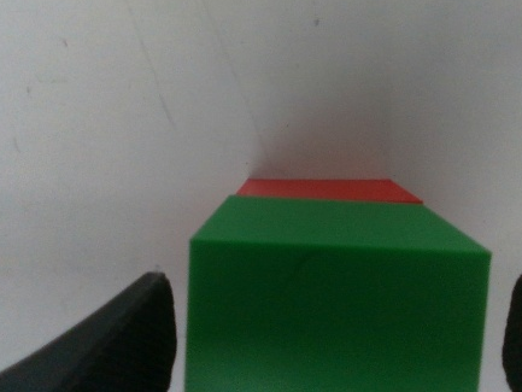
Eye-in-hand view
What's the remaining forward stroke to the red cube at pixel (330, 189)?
about 5.4 centimetres

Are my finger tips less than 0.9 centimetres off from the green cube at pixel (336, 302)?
no

